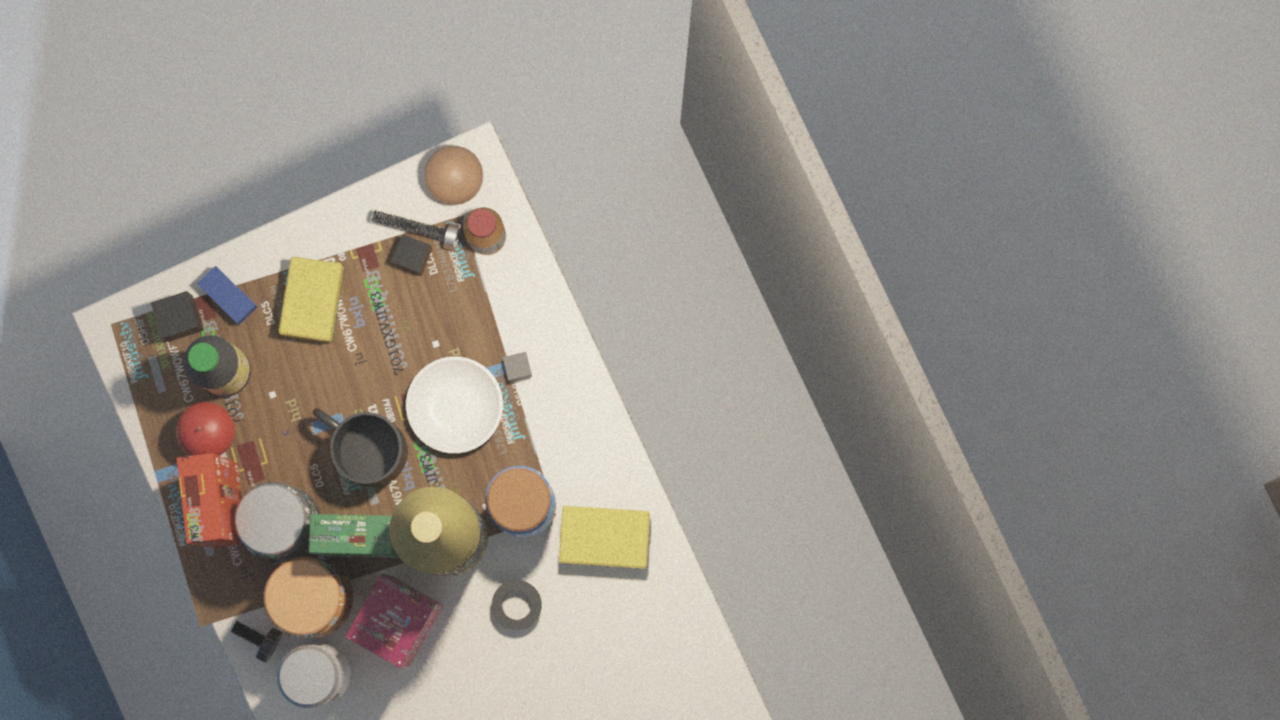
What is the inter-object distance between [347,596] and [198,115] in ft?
3.296

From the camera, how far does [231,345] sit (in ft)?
9.221

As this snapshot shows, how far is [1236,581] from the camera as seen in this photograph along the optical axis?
11.569ft

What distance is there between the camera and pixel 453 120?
3585 millimetres

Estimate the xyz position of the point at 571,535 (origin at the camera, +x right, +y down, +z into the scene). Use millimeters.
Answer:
(-75, 193, 2864)

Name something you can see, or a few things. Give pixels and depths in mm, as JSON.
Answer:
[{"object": "box", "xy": [209, 499], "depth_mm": 2721}, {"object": "block", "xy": [177, 316], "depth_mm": 2878}]

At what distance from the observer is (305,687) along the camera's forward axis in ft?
9.054

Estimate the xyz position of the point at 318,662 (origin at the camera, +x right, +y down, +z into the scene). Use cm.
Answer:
(-34.0, 32.0, 276.2)

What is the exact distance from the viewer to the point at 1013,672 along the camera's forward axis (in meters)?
2.804

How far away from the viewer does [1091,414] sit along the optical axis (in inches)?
139.67

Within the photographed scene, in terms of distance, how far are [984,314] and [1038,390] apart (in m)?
0.127

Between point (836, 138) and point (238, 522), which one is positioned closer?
point (238, 522)

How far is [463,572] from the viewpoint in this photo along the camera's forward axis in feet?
9.439

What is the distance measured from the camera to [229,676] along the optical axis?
3.509 m

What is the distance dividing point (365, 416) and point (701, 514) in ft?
2.593

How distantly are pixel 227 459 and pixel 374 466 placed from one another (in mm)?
169

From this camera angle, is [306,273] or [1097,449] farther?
[1097,449]
